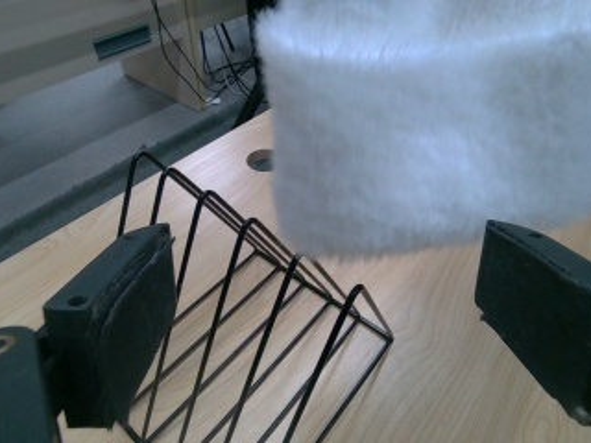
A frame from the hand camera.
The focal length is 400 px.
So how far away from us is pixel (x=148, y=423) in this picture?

27.8 cm.

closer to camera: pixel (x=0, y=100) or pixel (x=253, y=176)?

Pixel (x=253, y=176).

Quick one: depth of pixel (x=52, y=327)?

6.2 cm.

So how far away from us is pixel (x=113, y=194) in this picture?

134.4 cm.

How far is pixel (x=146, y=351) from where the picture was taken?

8.1 cm.

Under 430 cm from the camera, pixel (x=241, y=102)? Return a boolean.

True

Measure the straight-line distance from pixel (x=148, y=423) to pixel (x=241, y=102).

165.2 cm.

